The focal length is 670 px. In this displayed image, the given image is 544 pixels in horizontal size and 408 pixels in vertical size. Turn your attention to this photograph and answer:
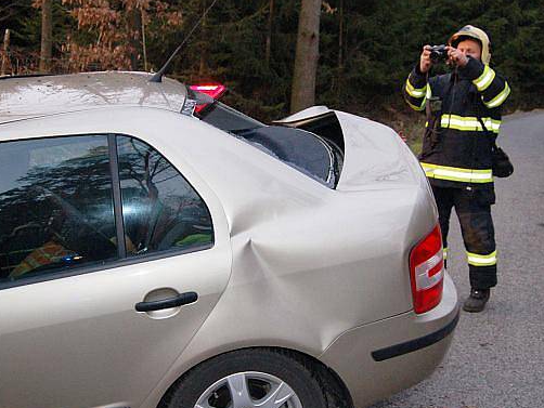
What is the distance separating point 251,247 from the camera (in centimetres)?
237

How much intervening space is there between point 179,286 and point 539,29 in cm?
3892

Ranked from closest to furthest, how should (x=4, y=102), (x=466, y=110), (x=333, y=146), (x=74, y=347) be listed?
(x=74, y=347) → (x=4, y=102) → (x=333, y=146) → (x=466, y=110)

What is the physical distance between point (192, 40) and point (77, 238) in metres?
15.3

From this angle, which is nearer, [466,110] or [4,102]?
[4,102]

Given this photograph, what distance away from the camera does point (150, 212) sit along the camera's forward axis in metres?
2.41

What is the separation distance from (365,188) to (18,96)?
1527 millimetres

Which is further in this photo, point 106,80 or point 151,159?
point 106,80

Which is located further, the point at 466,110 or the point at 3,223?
the point at 466,110

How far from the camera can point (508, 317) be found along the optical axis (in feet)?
14.2

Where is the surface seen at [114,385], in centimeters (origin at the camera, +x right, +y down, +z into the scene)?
(-55, 64, 234)

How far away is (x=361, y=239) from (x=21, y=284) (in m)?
1.22

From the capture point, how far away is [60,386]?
7.57ft

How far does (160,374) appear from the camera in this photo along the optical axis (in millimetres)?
2350

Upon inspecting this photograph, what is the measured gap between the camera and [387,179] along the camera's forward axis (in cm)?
278

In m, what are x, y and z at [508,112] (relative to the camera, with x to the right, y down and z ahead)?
(11.20, -4.36, 31.66)

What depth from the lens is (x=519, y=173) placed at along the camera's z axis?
9994 millimetres

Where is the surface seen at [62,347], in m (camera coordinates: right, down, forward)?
(-0.72, 0.49, 2.27)

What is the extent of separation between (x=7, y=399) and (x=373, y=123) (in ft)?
7.22

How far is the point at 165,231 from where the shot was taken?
2403 mm

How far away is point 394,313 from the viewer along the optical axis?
2.53 metres

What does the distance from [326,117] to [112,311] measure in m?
1.87

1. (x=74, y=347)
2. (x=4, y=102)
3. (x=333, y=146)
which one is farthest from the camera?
(x=333, y=146)
